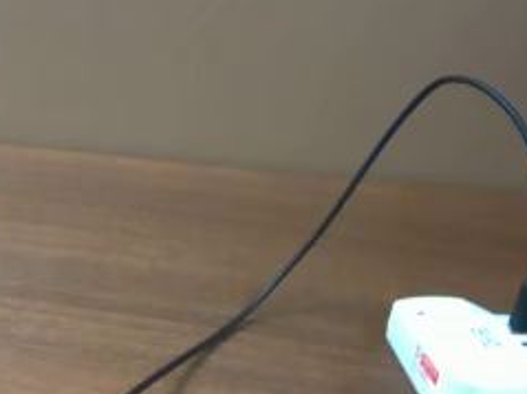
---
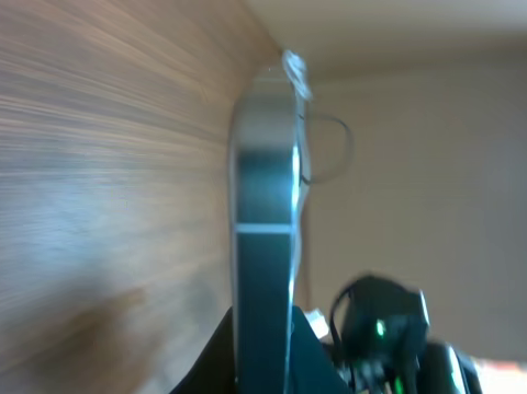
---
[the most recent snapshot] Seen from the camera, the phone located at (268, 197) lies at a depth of fifty-three millimetres.
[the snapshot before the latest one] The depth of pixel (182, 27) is five hundred eighty-three millimetres.
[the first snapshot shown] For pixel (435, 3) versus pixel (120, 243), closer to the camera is pixel (120, 243).
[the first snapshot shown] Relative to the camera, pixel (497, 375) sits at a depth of three hundred thirty-one millimetres.
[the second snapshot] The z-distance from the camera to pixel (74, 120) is two hundred forty-eight millimetres.
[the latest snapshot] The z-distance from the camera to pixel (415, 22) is six hundred sixty-seven millimetres.
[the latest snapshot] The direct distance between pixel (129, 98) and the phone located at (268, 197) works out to two hundred eighty-seven millimetres.
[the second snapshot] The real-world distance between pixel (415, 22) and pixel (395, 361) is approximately six hundred eighteen millimetres.
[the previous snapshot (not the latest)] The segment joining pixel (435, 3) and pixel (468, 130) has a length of one hundred twelve millimetres.
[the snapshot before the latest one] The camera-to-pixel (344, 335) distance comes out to four hundred thirty-five millimetres.
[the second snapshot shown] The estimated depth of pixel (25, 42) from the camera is two hundred fifteen millimetres.
